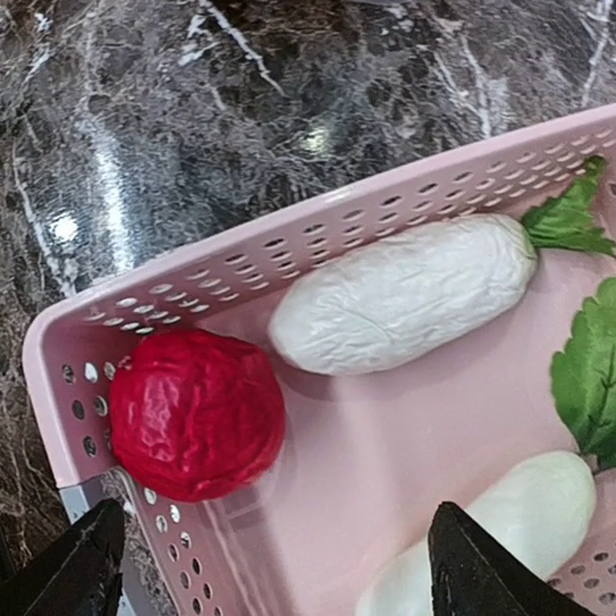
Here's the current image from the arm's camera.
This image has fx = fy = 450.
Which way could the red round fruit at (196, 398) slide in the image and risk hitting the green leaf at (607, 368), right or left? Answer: right
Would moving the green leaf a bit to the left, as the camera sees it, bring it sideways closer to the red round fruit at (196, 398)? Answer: yes
